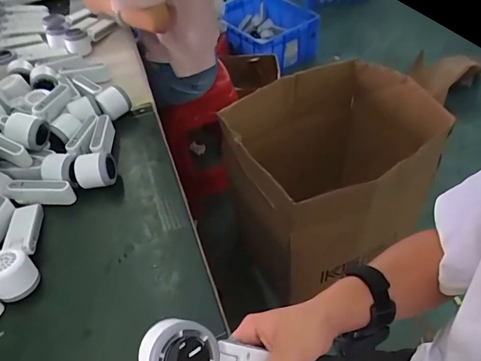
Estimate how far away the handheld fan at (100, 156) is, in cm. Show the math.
Opposite edges: (102, 114), (105, 186)
Real size ≈ 13.2 cm
Size in the image = √((105 − 102)² + (186 − 114)²) = 72 px
Focal length ≈ 380 px
Distance = focal length × real size / size in the image = 380 × 13.2 / 72 = 69.7 cm
